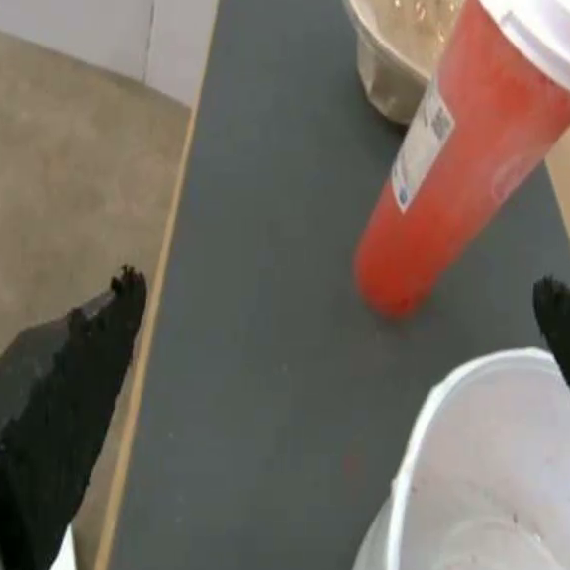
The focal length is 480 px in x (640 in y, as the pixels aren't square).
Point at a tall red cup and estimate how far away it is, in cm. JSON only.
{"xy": [491, 114], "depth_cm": 24.3}
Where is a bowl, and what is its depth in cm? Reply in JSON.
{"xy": [402, 5], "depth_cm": 48.2}
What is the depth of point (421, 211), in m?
0.294
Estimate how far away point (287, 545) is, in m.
0.262
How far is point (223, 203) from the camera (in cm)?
35.4
